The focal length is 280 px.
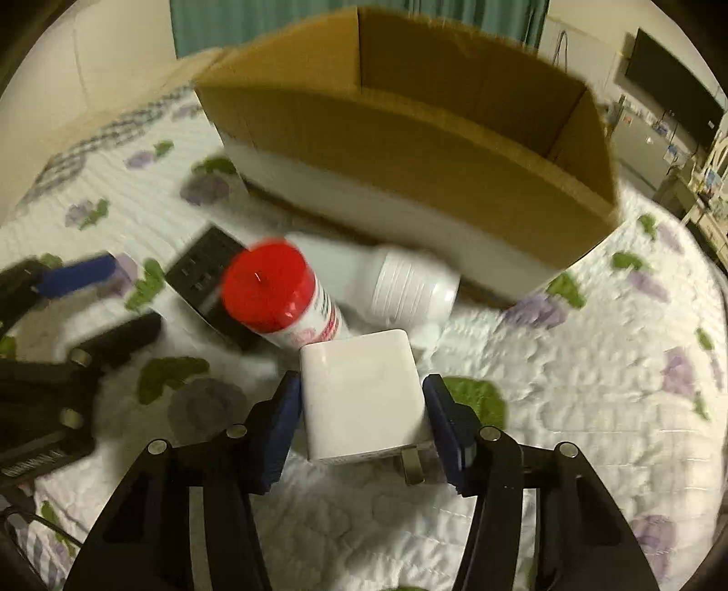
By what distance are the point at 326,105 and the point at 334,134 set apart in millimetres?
14

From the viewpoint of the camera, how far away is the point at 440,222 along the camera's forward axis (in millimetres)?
118

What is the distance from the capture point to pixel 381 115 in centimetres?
8.4

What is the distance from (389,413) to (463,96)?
0.270 m

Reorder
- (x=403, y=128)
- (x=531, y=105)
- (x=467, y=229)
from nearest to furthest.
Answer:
1. (x=403, y=128)
2. (x=467, y=229)
3. (x=531, y=105)

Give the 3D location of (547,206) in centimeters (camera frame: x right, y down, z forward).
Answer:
(6.6, -3.6, 8.1)

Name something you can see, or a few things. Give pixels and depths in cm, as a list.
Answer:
- black USB hub (204,272): 10.9 cm
- white bottle (409,286): 12.5 cm
- red-capped bottle (277,296): 9.3 cm
- white charger block (361,395): 10.1 cm

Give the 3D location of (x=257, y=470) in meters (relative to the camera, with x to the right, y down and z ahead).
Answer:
(-0.029, 0.045, 0.063)

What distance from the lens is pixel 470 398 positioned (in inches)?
4.95

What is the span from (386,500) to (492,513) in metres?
0.069

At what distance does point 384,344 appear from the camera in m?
0.113

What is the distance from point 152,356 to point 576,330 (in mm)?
249

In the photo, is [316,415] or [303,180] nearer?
[316,415]

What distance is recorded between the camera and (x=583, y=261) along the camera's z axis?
16.2cm

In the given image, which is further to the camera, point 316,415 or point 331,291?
point 331,291

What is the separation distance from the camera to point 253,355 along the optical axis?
14.3 centimetres

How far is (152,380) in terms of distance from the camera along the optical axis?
123 mm

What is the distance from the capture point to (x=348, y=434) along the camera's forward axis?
93 millimetres
